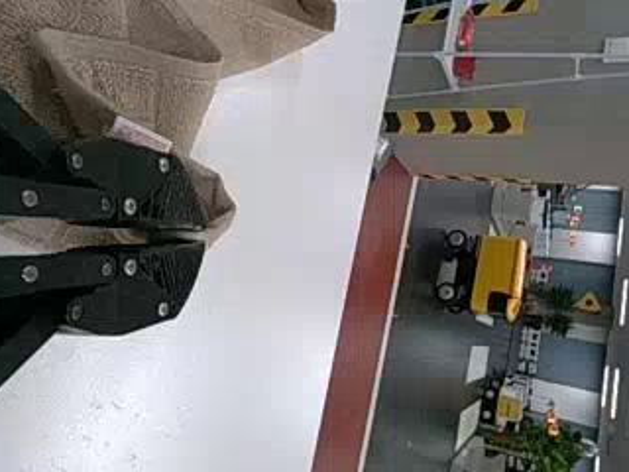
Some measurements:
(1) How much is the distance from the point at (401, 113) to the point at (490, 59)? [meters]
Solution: 0.51 m.
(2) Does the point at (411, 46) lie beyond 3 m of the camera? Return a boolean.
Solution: False
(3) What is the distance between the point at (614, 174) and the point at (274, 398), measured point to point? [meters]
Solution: 2.51 m.
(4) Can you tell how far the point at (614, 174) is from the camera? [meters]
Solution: 2.20 m.
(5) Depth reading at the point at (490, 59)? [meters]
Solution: 2.08 m.
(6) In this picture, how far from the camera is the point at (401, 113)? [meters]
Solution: 2.27 m.
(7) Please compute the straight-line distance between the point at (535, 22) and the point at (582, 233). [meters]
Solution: 12.73 m.
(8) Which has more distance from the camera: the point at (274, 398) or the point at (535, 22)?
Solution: The point at (535, 22).
